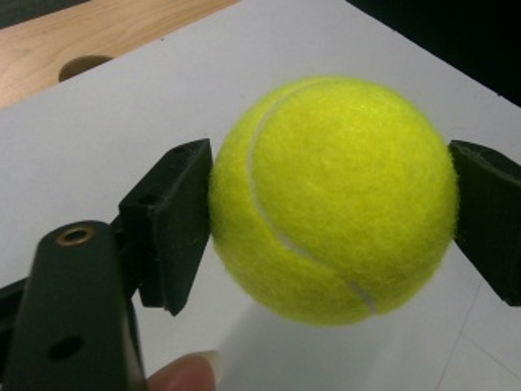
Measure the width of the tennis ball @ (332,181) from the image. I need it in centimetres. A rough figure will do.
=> 7
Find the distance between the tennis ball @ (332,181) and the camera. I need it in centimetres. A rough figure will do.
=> 9
